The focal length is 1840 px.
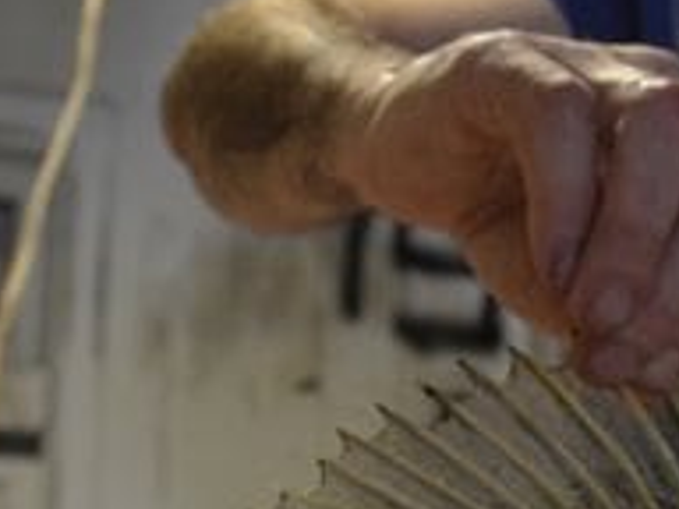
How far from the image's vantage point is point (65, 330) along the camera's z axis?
3435 mm

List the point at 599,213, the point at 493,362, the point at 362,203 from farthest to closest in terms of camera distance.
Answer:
the point at 493,362 > the point at 362,203 > the point at 599,213

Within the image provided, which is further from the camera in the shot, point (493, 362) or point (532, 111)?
point (493, 362)

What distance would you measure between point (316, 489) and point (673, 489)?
0.15 meters

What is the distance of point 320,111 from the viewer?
40.3 inches

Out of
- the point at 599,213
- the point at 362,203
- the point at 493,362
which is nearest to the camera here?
the point at 599,213

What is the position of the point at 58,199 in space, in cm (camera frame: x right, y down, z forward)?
(-51, -10, 350)

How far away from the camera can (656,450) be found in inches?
29.1

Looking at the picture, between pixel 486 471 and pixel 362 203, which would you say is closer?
pixel 486 471

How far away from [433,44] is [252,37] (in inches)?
8.2

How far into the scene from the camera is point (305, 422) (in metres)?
3.50

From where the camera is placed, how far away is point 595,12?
56.2 inches

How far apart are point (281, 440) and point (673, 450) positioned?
277 cm

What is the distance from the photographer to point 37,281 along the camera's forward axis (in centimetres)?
346

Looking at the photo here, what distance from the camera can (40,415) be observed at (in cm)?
337

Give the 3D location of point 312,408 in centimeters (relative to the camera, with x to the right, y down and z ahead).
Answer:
(-5, 29, 352)

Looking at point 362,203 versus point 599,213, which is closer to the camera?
point 599,213

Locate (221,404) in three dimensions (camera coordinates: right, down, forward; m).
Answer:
(-0.22, 0.28, 3.47)

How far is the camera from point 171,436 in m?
3.42

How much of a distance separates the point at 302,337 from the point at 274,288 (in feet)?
0.36

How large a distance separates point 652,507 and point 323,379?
2.82m

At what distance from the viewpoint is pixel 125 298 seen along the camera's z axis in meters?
3.48

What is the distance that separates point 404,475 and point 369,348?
2.83 meters
